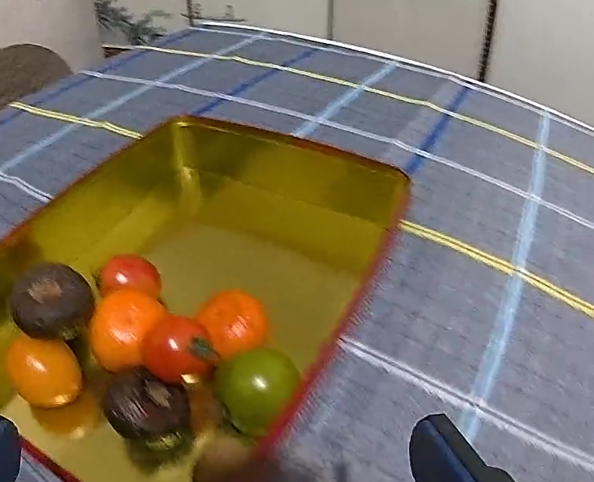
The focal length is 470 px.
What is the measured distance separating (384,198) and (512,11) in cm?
70.5

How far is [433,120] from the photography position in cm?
45.2

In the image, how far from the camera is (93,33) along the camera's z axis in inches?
64.51

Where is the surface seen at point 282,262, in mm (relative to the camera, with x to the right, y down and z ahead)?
(-9, 13, 281)

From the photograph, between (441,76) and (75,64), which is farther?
(75,64)

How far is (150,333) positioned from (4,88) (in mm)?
1599

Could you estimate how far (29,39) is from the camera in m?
1.412

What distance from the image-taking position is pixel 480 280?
280 millimetres

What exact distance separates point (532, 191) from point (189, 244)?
288 mm

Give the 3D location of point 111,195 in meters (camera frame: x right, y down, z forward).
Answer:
(-0.119, -0.031, 0.286)

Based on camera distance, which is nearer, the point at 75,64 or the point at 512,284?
the point at 512,284

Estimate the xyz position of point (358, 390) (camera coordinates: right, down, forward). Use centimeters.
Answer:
(3.1, 7.1, 21.7)

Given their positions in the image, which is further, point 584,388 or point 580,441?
point 584,388

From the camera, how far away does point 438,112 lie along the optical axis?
0.467m

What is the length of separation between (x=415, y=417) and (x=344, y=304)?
77mm

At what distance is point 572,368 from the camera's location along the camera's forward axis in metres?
0.230

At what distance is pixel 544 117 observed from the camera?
497mm

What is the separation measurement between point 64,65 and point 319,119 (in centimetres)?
150.4

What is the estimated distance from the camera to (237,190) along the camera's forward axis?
33.2 centimetres

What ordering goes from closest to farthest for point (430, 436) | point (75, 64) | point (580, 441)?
point (430, 436), point (580, 441), point (75, 64)

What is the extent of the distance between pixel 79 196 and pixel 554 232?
0.339 metres

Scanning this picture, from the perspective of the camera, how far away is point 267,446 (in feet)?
0.473

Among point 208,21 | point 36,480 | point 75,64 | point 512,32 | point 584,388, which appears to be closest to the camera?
point 36,480
